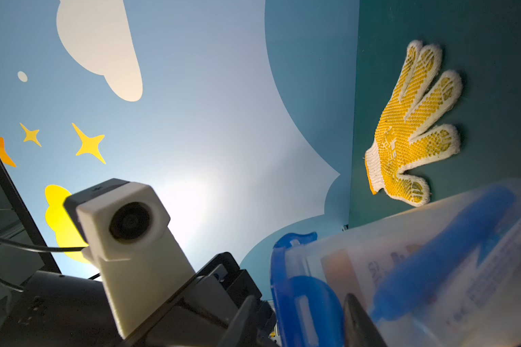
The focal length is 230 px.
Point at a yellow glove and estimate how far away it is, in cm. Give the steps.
Position in the image: (409, 131)
Edges: (394, 199), (443, 73)
Size in the image = √((443 - 394)² + (199 - 73)²) = 135 px
Actual size ≈ 15.5 cm
Depth = focal length · actual size / size in the image = 230 · 15.5 / 135 = 26.4 cm
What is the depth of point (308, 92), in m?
0.548
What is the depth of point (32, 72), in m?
0.523
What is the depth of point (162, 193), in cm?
63.9
